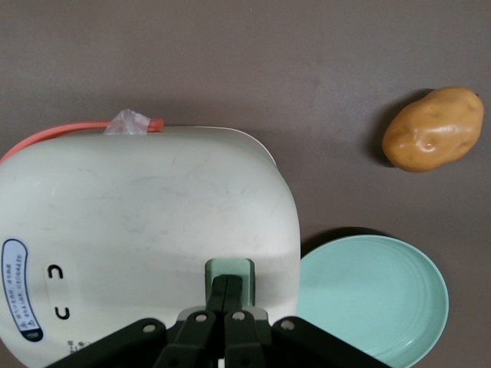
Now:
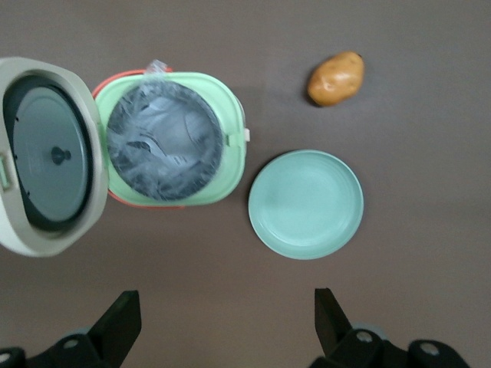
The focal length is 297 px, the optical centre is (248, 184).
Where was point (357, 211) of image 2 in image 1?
[434, 321]
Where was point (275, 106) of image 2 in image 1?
[323, 160]
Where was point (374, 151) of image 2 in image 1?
[468, 234]
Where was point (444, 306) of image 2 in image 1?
out of view
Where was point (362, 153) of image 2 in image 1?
[448, 237]
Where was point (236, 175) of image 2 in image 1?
hidden
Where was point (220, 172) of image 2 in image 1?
hidden
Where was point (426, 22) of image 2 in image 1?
out of view
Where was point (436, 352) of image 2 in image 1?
on the gripper
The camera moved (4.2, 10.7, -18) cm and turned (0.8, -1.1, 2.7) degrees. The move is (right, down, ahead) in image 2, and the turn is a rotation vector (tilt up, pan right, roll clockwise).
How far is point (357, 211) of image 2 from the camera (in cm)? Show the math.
Same point in image 1: (434, 321)
Lens distortion: small
Corrected for the turn = (434, 321) rotated by (-0.8, 1.1, -2.7) degrees = (450, 319)
Disparity in y = 319 - 211 = 108 px
Pixels from centre = 319 - 184 = 135 px
Depth = (focal length · move down - pixels from centre · move ahead) / disparity = (297 · 10.7 - 135 · (-18)) / 108 = (3177.9 - (-2430)) / 108 = 5607.9 / 108 = 51.9 cm
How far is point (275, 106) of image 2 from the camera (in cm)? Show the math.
Same point in image 1: (323, 160)
Lens distortion: small
Corrected for the turn = (323, 160) rotated by (-0.8, 1.1, -2.7) degrees = (328, 160)
Disparity in y = 160 - 106 = 54 px
Pixels from centre = 160 - 184 = -24 px
Depth = (focal length · move down - pixels from centre · move ahead) / disparity = (297 · 10.7 - (-24) · (-18)) / 54 = (3177.9 - 432) / 54 = 2745.9 / 54 = 50.9 cm
